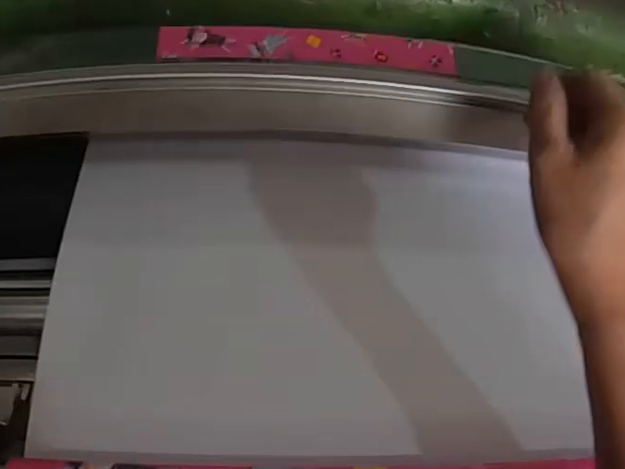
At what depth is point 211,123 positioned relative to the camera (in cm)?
33.7

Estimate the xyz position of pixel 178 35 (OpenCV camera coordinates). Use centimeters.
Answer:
(-20.7, -32.3, 85.9)

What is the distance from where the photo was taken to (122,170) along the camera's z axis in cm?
49.8

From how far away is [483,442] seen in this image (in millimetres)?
392

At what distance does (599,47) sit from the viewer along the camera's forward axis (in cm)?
35.3

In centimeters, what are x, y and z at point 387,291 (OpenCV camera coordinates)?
(6.1, 4.6, 46.1)

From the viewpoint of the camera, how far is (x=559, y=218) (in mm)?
253

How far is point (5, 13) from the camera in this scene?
0.314m

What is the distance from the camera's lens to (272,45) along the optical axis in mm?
871

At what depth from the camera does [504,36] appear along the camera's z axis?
0.353 m

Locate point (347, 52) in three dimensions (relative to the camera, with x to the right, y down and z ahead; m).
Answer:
(0.055, -0.292, 0.881)

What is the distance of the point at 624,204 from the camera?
24.0 cm
